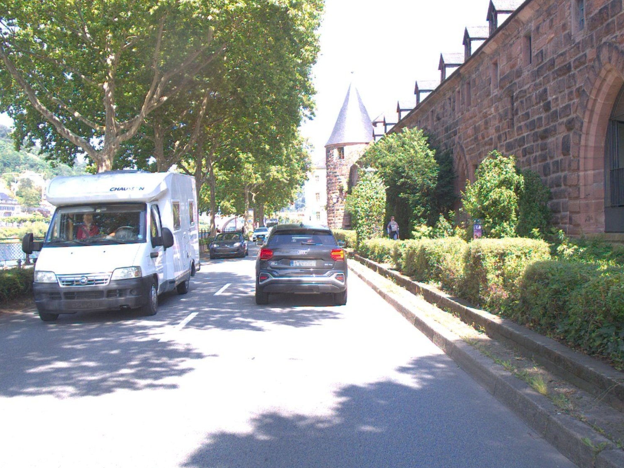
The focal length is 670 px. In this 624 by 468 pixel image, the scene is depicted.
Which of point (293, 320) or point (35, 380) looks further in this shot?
point (293, 320)

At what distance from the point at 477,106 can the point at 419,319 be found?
77.2 feet

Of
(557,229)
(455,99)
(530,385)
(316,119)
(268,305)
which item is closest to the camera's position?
(530,385)

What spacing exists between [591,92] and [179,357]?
654 inches

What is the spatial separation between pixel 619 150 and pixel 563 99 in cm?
252

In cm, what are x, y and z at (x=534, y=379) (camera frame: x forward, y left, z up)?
(591, -195, -121)

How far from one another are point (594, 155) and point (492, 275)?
44.6 ft

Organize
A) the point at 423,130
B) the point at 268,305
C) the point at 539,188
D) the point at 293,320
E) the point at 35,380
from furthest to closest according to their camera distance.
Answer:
the point at 423,130, the point at 539,188, the point at 268,305, the point at 293,320, the point at 35,380

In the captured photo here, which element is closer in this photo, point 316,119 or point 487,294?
point 487,294

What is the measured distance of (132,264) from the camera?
1155cm

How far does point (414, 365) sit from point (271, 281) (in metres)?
5.16

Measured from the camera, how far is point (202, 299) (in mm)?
14232

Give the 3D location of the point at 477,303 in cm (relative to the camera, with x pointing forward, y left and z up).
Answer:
(972, -239, -96)

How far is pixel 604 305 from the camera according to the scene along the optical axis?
563cm

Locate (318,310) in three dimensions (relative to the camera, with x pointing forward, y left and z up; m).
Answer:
(12.20, -0.12, -1.32)

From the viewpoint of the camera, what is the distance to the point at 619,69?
60.2 ft

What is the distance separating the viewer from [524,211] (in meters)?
22.1

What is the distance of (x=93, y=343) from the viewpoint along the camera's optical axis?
9088mm

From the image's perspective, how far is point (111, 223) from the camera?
50.2 feet

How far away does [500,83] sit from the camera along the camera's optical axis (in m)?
28.3

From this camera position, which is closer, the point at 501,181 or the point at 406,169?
the point at 501,181

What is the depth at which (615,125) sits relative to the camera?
20.3 metres

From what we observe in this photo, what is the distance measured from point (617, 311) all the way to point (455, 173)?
104 feet
